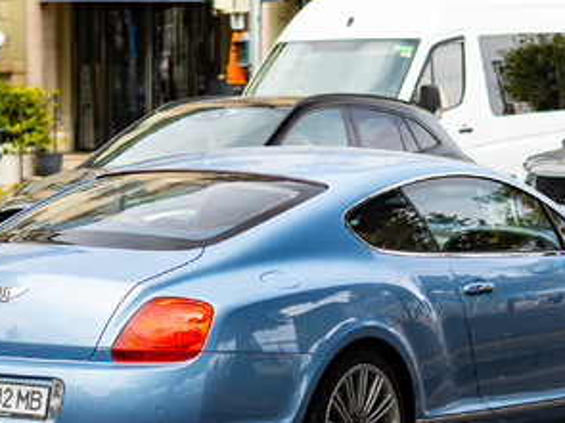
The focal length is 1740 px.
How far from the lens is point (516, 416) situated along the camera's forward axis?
7168 mm

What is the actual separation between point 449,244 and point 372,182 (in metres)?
0.41

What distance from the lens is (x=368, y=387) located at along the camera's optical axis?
651 centimetres

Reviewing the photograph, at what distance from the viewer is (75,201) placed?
7187mm

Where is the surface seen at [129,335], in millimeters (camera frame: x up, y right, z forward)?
(-432, -531, 6040)

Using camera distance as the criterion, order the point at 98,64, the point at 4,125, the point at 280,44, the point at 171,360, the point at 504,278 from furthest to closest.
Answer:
1. the point at 98,64
2. the point at 4,125
3. the point at 280,44
4. the point at 504,278
5. the point at 171,360

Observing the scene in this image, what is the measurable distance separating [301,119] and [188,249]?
7872 mm

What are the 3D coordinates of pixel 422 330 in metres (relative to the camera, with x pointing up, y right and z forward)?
(-0.46, 0.54, 6.70)

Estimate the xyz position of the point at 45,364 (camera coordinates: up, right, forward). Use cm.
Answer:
(-54, -83, 613)

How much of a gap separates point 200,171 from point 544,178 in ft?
34.0

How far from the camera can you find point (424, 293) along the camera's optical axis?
675 cm

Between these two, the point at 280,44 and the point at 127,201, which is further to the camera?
the point at 280,44

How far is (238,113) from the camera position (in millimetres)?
14362

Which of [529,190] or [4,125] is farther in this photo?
[4,125]

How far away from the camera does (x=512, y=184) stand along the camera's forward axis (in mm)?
7710

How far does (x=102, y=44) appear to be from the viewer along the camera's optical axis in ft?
123

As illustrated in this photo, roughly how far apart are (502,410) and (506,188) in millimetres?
1089

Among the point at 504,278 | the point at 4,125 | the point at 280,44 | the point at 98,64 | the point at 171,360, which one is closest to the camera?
the point at 171,360

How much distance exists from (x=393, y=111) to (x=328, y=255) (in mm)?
8578

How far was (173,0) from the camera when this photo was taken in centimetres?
3664

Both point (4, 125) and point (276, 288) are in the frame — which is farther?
point (4, 125)

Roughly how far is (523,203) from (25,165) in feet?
91.2

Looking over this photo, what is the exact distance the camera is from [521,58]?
1918 centimetres
